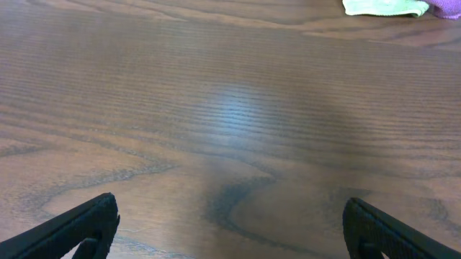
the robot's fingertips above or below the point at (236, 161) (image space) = below
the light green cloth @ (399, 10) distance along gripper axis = 252 mm
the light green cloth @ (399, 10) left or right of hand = right
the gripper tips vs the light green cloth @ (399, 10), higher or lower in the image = lower
